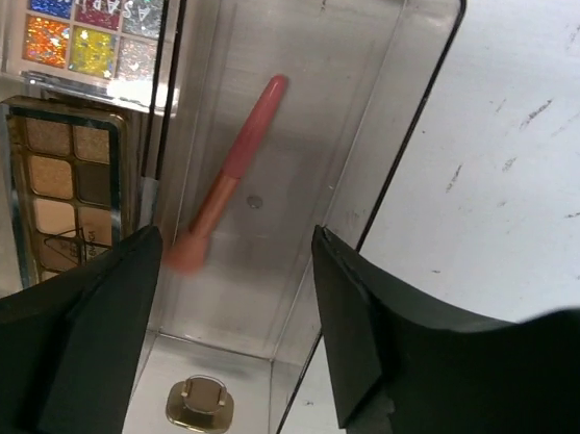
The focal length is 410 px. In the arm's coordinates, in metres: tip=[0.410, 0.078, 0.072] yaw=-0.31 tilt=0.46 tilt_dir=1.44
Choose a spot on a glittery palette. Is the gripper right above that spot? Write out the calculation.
Glittery palette: at (84, 9)
Spot straight below the gripper: (251, 174)
Error right in the image ≈ -0.064 m
Error up in the image ≈ 0.075 m
Image right, in the arm's axes = (cos(yaw), sin(yaw)) = (cos(-0.31), sin(-0.31)) = (0.952, -0.305)
Image up, in the arm's axes = (-sin(yaw), cos(yaw)) = (0.305, 0.952)
Move = error right × image right + error up × image up = -0.064 × (0.952, -0.305) + 0.075 × (0.305, 0.952) = (-0.038, 0.091) m
Goal = tip + move = (0.410, 0.078) + (-0.038, 0.091) = (0.372, 0.169) m
Distance to move = √((-0.038)² + 0.091²) = 0.099 m
Lined up (within 0.02 m)? 0.099 ≥ 0.02, so no
